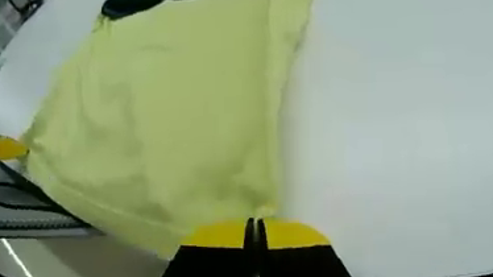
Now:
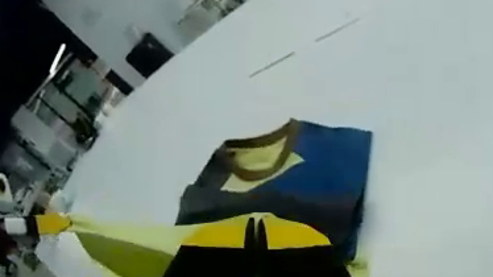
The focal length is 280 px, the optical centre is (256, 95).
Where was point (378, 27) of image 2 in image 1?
out of view
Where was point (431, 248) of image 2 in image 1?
[384, 22]
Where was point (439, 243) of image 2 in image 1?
[394, 18]
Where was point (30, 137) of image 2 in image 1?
out of view
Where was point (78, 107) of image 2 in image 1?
out of view
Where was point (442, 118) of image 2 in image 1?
out of view
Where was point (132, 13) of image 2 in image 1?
out of view
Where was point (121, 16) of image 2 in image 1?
out of view
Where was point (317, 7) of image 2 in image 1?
out of view
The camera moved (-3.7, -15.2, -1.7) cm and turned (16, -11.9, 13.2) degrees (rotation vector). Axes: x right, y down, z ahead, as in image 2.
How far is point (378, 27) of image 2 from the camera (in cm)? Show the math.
In image 1: out of view, so can't triangulate
Estimated depth ≈ 42.4 cm
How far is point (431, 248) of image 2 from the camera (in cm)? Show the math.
In image 1: (384, 22)
Lens distortion: too large to triangulate
Estimated depth ≈ 17.2 cm
